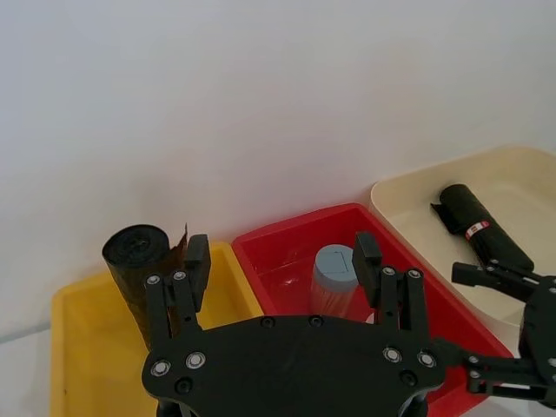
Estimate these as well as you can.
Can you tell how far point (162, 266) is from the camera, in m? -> Somewhere near 0.254 m.
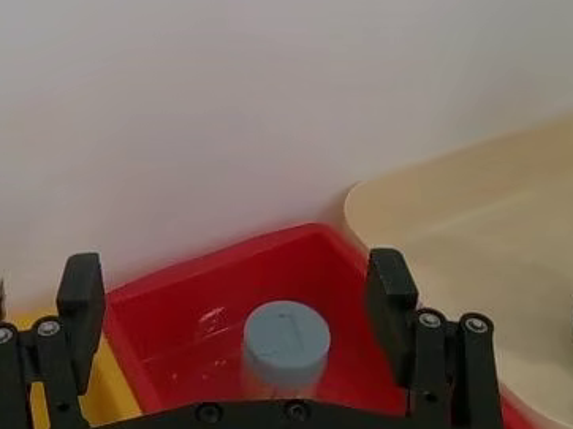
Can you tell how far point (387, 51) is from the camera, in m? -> Somewhere near 0.471 m.
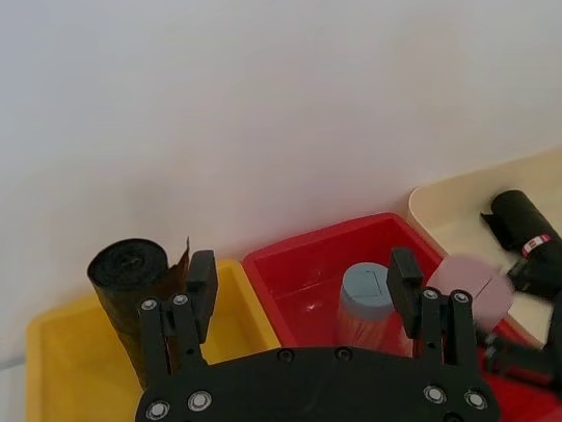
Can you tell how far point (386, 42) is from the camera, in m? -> Somewhere near 0.366 m.
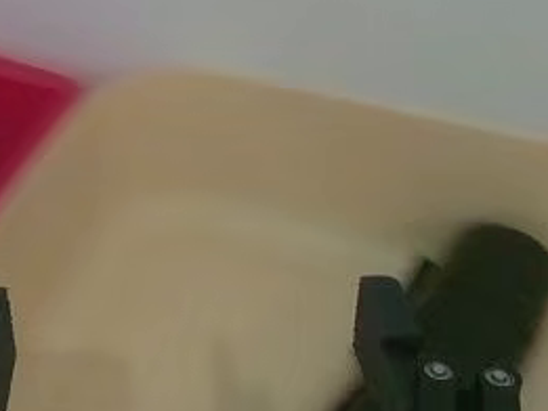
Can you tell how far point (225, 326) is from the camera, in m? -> Somewhere near 0.346 m.
